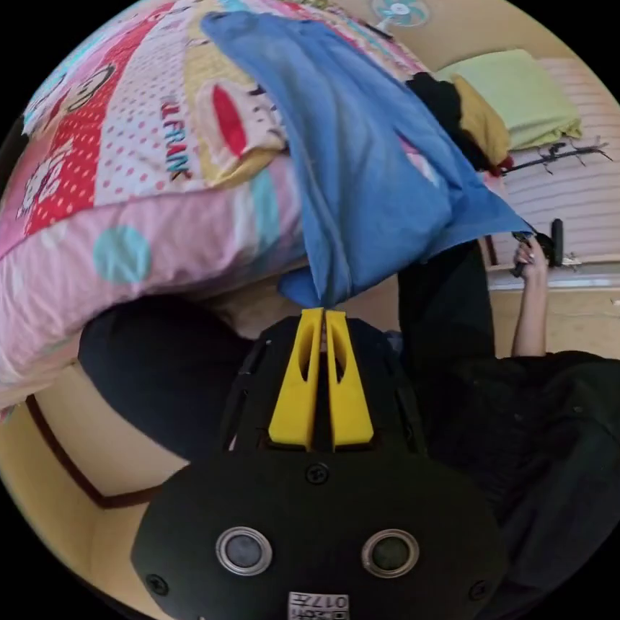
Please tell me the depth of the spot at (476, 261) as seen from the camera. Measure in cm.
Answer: Close to 43 cm.
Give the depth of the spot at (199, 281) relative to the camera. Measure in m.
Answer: Its depth is about 0.27 m.
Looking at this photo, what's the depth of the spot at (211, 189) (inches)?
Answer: The spot at (211, 189) sits about 8 in away.
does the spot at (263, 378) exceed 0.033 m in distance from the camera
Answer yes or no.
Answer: yes
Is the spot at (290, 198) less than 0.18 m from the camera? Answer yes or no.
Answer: no
